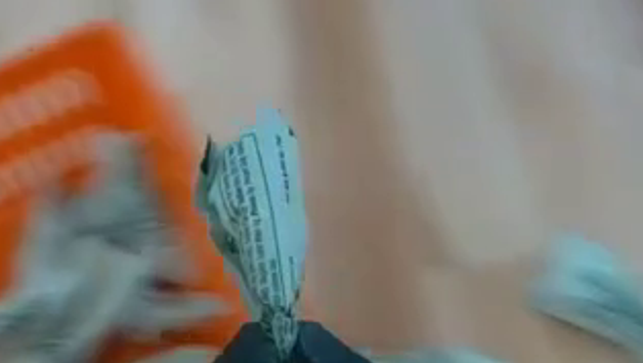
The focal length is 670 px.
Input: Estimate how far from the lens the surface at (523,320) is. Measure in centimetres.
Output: The surface at (523,320) appears at a camera distance of 22.7 cm.
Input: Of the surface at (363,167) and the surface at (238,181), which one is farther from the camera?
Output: In this photo, of the surface at (238,181) and the surface at (363,167), the more distant one is the surface at (363,167).
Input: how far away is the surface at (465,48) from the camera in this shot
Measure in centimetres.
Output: The image puts the surface at (465,48) at a depth of 30.4 cm.
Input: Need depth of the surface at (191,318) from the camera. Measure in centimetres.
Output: The surface at (191,318) sits 20.4 cm from the camera.
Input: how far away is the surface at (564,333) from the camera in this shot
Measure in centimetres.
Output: The image puts the surface at (564,333) at a depth of 22.5 cm.
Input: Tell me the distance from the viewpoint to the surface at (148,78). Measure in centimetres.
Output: Seen from the camera, the surface at (148,78) lies at a depth of 21.5 cm.
